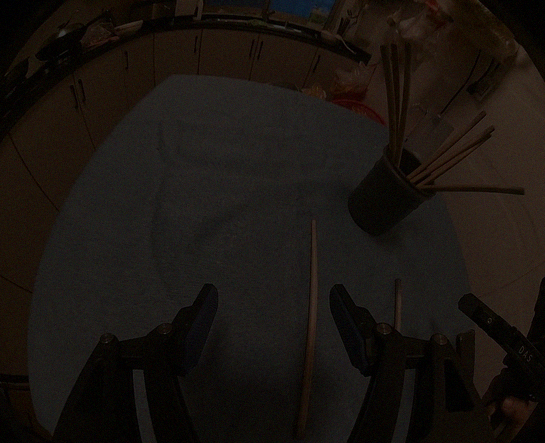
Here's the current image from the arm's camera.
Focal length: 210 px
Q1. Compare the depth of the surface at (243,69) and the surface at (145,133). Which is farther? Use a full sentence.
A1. Comparing the surface at (243,69) with the surface at (145,133), the object at greater depth is the surface at (243,69).

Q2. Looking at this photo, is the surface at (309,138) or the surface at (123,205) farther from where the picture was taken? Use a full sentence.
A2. Comparing the surface at (123,205) and the surface at (309,138), the more distant object is the surface at (309,138).

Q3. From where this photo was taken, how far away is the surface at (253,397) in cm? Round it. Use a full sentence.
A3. Measured from the camera, the surface at (253,397) is 14cm away.

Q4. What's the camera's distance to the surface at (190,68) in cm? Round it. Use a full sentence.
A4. The distance between the lens and the surface at (190,68) is 102cm.

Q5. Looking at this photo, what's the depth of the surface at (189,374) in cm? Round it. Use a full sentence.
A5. The surface at (189,374) is at a depth of 14cm.

